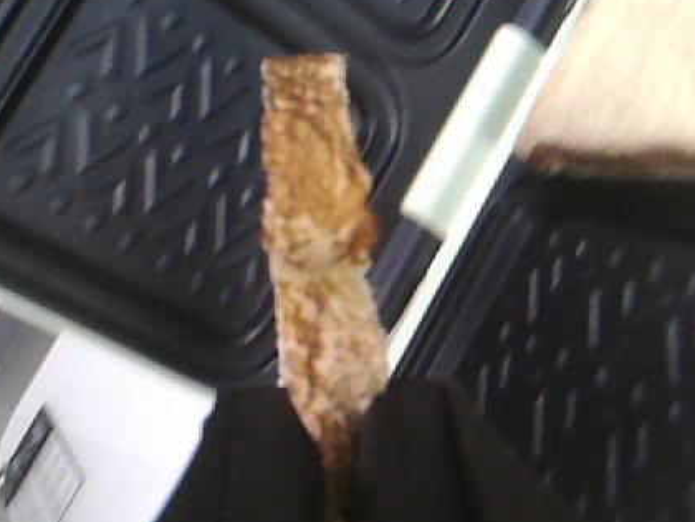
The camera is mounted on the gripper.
How far away from the viewer does the spot at x=682, y=297 sit, in cm? Round it. approximately 23 centimetres
Out of the spot at x=424, y=330 and the spot at x=144, y=40, which is closer in? the spot at x=144, y=40
Along the viewing direction, how far away is the spot at x=10, y=222, in cm? Round it. approximately 24 centimetres
